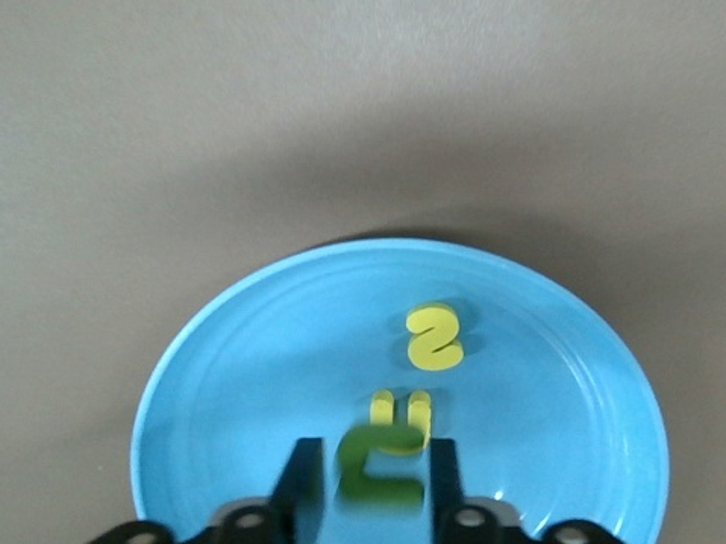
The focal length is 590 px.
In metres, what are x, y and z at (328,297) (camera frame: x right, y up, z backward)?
(-0.012, -0.009, -0.211)

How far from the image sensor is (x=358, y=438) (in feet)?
0.69

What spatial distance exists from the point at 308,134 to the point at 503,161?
6.9cm

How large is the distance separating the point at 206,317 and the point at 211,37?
0.09 metres

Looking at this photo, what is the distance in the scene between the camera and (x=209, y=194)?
0.21 meters

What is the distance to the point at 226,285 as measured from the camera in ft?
0.74

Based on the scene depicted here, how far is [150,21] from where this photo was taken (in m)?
0.20

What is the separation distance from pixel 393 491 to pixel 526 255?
0.307 feet

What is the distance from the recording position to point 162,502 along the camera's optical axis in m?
0.23

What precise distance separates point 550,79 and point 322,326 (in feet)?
0.39

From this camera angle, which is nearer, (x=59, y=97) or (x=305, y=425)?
(x=59, y=97)

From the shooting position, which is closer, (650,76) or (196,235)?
(650,76)

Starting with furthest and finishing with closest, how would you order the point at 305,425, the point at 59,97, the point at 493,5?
1. the point at 305,425
2. the point at 59,97
3. the point at 493,5

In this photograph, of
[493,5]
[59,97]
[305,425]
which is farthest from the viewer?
[305,425]

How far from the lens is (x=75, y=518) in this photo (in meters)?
0.26

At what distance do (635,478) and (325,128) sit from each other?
0.563 feet

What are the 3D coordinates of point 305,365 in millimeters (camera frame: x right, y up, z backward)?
(-21, -35, -224)

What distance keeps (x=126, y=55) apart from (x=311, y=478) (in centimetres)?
15.0

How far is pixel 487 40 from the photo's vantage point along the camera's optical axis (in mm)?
189

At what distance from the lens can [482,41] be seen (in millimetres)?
190

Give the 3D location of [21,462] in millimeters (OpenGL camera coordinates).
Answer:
(-140, -79, -256)

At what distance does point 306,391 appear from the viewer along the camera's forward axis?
0.23 metres
